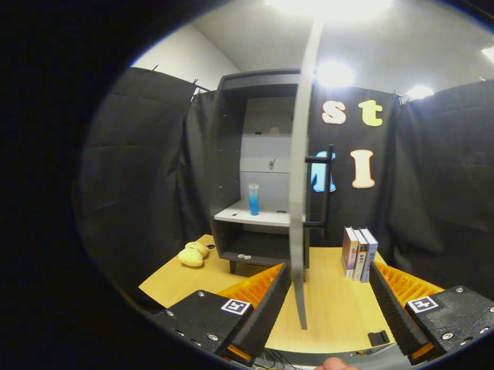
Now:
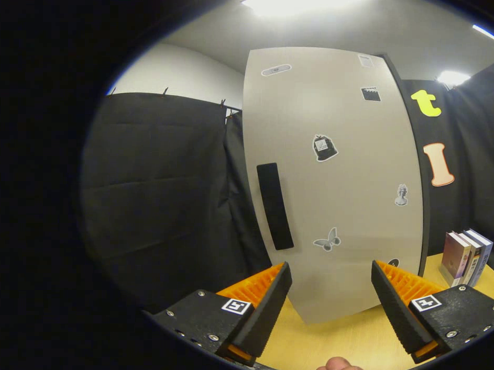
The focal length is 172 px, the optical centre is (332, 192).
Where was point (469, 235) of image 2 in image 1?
[361, 232]
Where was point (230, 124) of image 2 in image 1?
[194, 103]
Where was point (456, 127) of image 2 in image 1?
[392, 139]
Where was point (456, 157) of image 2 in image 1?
[381, 166]
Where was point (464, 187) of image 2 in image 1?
[384, 193]
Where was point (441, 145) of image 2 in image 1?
[370, 153]
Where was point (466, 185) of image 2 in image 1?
[387, 192]
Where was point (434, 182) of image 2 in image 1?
[354, 183]
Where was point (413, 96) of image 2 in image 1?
[360, 104]
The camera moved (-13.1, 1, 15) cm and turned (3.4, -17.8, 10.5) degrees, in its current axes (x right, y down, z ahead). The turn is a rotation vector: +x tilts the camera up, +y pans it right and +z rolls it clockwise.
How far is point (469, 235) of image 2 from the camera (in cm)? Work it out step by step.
Match in image 1: (361, 232)
Lens distortion: too large to triangulate
Depth by eye ≈ 45.8 cm
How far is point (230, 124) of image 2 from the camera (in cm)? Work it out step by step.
Match in image 1: (194, 103)
Lens distortion: too large to triangulate
Depth by eye ≈ 106.7 cm
